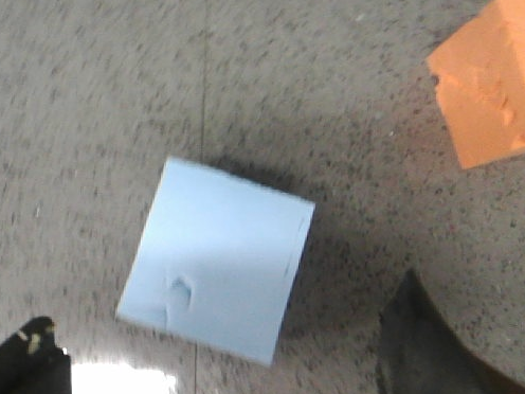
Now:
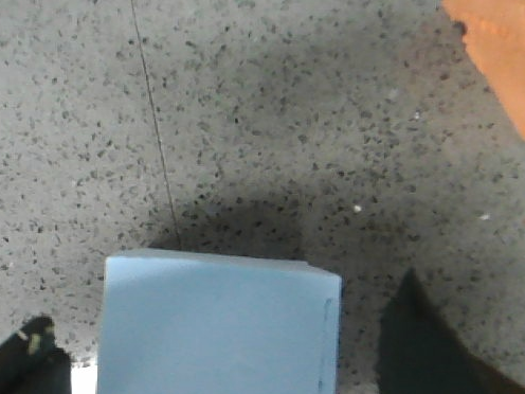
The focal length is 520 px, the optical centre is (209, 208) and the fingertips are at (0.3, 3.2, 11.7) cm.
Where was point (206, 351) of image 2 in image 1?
[218, 233]
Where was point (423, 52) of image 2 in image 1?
[406, 91]
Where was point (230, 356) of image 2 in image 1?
[232, 239]
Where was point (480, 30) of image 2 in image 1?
[447, 82]
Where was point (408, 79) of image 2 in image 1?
[390, 108]
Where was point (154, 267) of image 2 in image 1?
[194, 174]
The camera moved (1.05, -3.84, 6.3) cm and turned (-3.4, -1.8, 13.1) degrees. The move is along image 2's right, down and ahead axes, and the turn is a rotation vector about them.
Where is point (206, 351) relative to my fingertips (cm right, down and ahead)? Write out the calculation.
Match in image 1: (218, 233)
Lens distortion: small
Corrected for the turn = (218, 233) rotated by (3.4, 1.8, -13.1) degrees = (236, 198)
Shift in y = 198 - 351 = -153 px
Pixels from centre = 198 - 208 = -10 px
Depth = (focal length · move down - pixels from centre · move ahead) / shift = (520 · (-3.84) - (-10) · 6.3) / (-153) = (-1996.8 - (-63)) / (-153) = -1933.8 / (-153) = 12.6 cm
Right of the camera = (x - centre x) · depth / focal length = (206 - 209) · 12.6 / 520 = -0.1 cm
Down from the camera = (y - centre y) · depth / focal length = (351 - 208) · 12.6 / 520 = 3.5 cm
From the fingertips = (right, down, depth) - fingertips = (-0.1, 3.5, 12.6) - (0.3, 3.2, 11.7) = (-0.4, 0.3, 0.9) cm
Would closing now pinch that exact spot? maybe
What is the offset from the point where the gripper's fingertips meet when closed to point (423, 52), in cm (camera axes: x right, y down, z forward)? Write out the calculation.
Match in image 1: (406, 91)
Lens distortion: small
Corrected for the turn = (406, 91) rotated by (3.4, 1.8, -13.1) degrees = (392, 12)
Shift in y = 12 - 52 = -40 px
Pixels from centre = 12 - 208 = -196 px
Depth = (focal length · move down - pixels from centre · move ahead) / shift = (520 · (-3.84) - (-196) · 6.3) / (-40) = (-1996.8 - (-1234.8)) / (-40) = -762 / (-40) = 19.1 cm
Right of the camera = (x - centre x) · depth / focal length = (423 - 209) · 19.1 / 520 = 7.9 cm
Down from the camera = (y - centre y) · depth / focal length = (52 - 208) · 19.1 / 520 = -5.7 cm
From the fingertips = (right, down, depth) - fingertips = (7.9, -5.7, 19.1) - (0.3, 3.2, 11.7) = (7.6, -8.9, 7.4) cm
Would closing now pinch that exact spot? no
